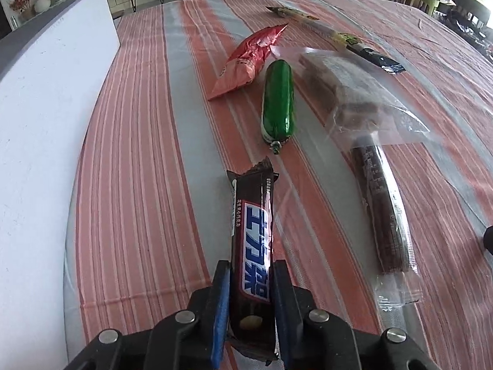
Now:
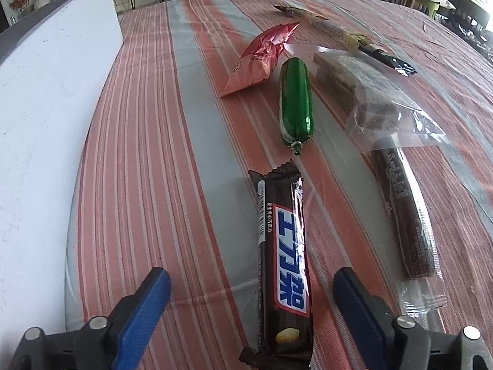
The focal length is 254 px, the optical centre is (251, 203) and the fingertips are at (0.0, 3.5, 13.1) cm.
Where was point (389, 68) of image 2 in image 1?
[377, 66]
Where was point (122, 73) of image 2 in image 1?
[118, 78]
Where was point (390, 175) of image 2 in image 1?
[367, 172]
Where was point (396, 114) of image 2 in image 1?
[377, 112]
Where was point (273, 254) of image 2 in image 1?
[240, 247]
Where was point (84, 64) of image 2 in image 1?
[80, 71]
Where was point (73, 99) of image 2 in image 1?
[70, 105]
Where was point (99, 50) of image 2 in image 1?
[95, 58]
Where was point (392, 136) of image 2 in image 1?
[371, 135]
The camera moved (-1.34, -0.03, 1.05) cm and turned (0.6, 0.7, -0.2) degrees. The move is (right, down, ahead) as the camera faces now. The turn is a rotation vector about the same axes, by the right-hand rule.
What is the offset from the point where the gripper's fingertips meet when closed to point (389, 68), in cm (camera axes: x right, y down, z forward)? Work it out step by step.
Match in image 1: (377, 66)
Lens distortion: too large to triangulate
Depth by eye ≈ 20.1 cm
Right of the camera ≈ 14.0 cm
Down from the camera ≈ -13.6 cm
From the fingertips = (right, down, depth) − fingertips = (14.0, -13.6, 20.1) − (0.0, 3.5, 13.1) = (14.0, -17.1, 7.0) cm
Between the fingers? no
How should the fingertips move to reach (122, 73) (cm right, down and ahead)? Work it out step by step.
Match in image 1: (118, 78)
Lens distortion: too large to triangulate
Depth by eye ≈ 21.0 cm
Right of the camera ≈ -13.1 cm
Down from the camera ≈ -13.2 cm
From the fingertips = (right, down, depth) − fingertips = (-13.1, -13.2, 21.0) − (0.0, 3.5, 13.1) = (-13.1, -16.7, 7.9) cm
Between the fingers? no
